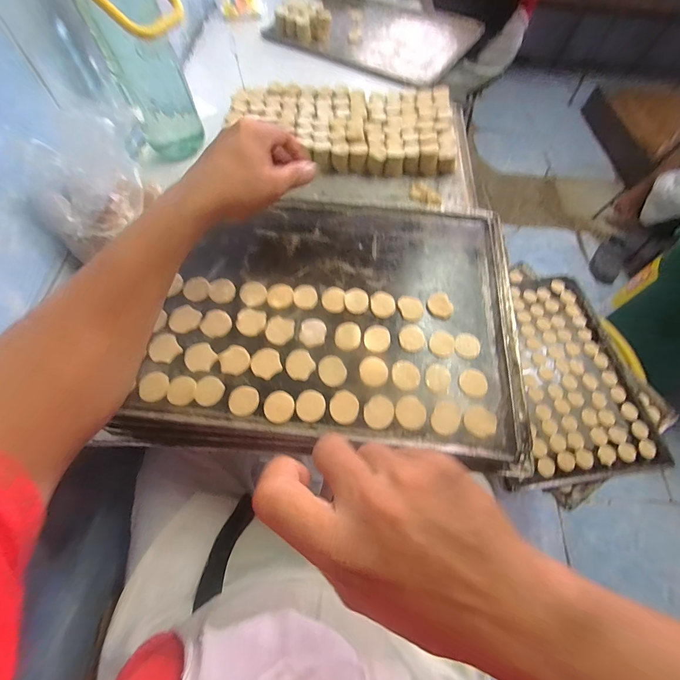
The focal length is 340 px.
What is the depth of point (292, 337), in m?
0.390
